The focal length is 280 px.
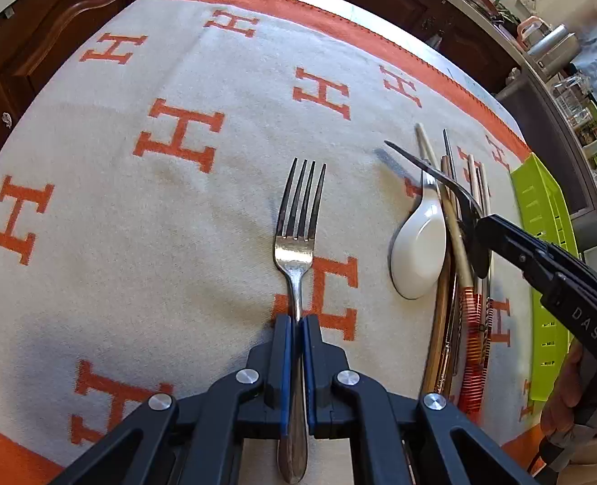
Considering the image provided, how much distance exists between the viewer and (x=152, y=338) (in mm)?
103

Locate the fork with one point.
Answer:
[296,236]

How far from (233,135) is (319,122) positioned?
61 mm

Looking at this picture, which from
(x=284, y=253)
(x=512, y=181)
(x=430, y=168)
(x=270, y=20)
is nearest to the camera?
(x=284, y=253)

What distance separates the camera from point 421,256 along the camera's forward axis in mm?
153

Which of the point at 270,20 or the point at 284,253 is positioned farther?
the point at 270,20

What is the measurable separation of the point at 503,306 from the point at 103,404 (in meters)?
0.294

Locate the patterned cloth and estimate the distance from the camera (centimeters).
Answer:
(112,227), 11.1 centimeters

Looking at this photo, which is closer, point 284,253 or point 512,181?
point 284,253

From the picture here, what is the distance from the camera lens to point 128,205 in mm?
117

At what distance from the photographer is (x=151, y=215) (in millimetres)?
120

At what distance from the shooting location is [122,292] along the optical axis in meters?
0.105

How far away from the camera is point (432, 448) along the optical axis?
4.7 centimetres

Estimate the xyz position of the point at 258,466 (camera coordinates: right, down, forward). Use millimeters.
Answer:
(-18, 105, 98)

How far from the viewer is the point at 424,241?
15.5 cm

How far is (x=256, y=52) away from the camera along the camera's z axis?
0.602ft

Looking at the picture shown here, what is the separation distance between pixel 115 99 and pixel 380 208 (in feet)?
0.607

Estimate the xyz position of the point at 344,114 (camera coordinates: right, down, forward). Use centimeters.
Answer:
(3.4, -9.5, 18.9)

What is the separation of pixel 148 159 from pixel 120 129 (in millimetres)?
31
